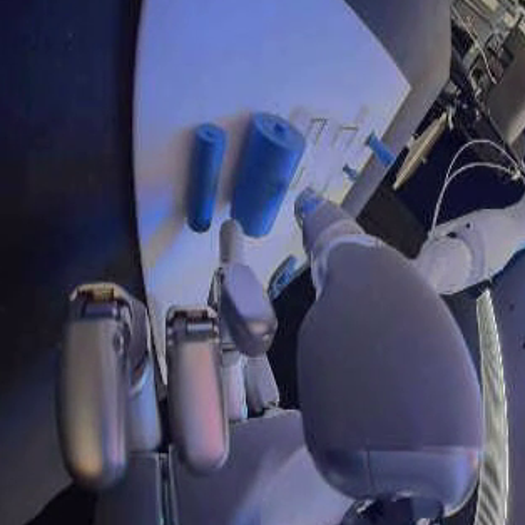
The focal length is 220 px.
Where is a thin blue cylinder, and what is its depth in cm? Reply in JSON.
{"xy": [208, 176], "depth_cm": 10.0}
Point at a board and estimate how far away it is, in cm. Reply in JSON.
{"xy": [248, 34], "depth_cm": 7.6}
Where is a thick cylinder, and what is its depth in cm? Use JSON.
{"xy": [268, 173], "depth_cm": 11.5}
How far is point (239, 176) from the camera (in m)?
0.128
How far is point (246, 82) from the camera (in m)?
0.096
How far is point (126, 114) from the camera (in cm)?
6.6
